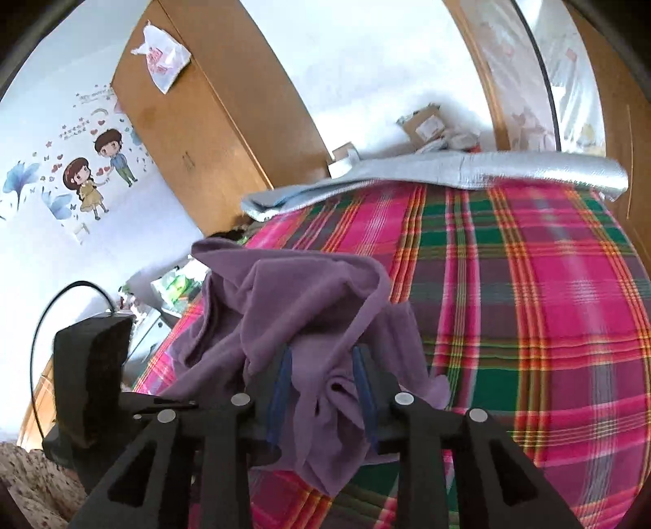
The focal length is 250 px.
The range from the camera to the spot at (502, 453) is 5 centimetres.
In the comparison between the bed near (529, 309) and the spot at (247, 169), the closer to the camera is the bed near (529, 309).
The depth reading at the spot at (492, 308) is 19 centimetres.
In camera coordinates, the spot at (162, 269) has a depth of 138 centimetres.
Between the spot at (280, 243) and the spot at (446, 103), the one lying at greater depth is the spot at (446, 103).
